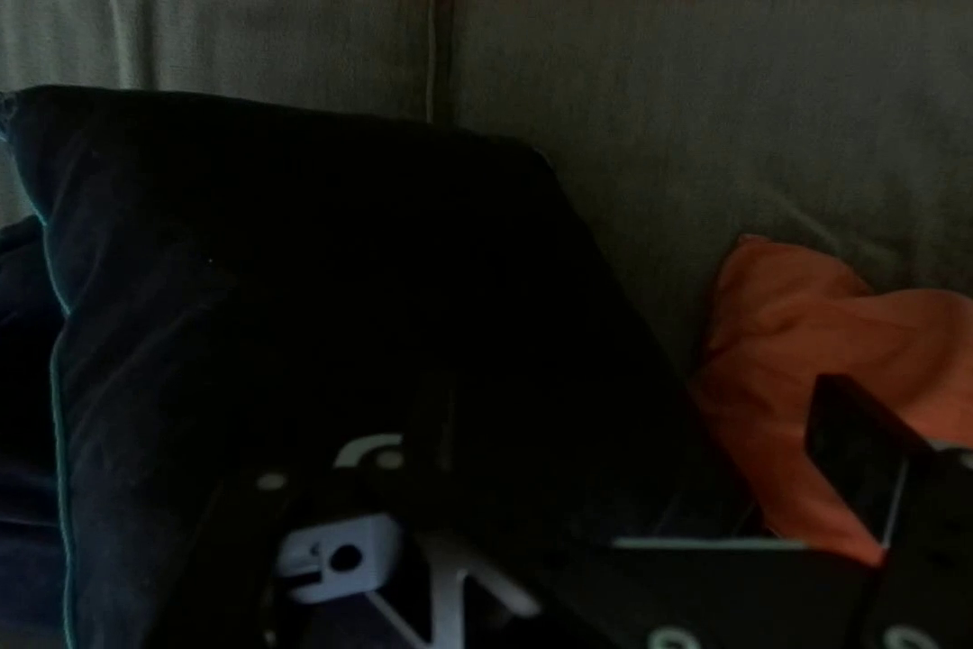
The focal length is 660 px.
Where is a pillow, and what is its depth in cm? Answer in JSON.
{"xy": [301, 253], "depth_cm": 35.3}
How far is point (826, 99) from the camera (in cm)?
61.6
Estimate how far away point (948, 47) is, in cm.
60.0
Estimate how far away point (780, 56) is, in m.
0.617
